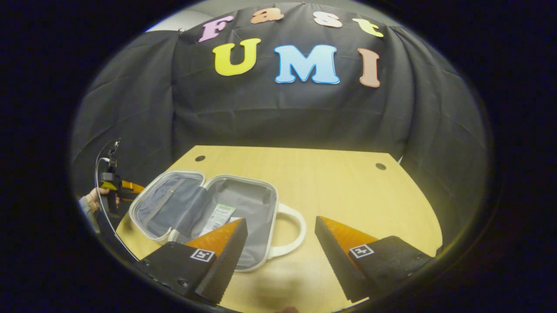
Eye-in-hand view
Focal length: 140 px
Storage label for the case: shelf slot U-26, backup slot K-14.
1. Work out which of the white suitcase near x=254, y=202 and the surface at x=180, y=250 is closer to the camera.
surface at x=180, y=250
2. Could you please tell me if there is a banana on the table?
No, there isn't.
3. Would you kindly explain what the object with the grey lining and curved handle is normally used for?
It is a small case normally used for storing and carrying belongings.
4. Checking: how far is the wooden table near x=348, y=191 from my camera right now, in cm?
44.9
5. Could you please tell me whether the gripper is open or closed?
It is open.
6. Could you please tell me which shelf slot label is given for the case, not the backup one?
U-26
